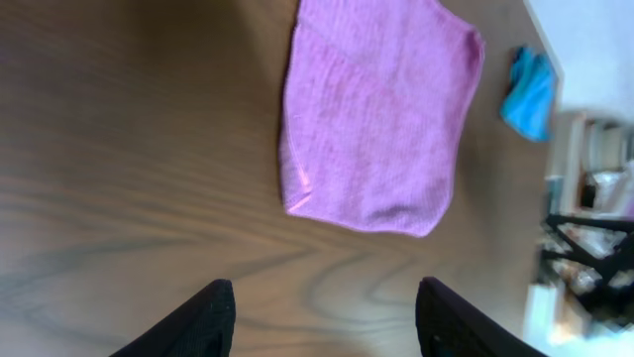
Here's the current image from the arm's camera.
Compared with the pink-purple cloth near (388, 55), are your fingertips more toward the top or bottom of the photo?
bottom
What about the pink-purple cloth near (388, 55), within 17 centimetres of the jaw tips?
no
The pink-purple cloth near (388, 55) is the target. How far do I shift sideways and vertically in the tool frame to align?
right by 7.5 centimetres, then up by 3.9 centimetres
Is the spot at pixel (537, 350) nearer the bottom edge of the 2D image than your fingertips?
yes
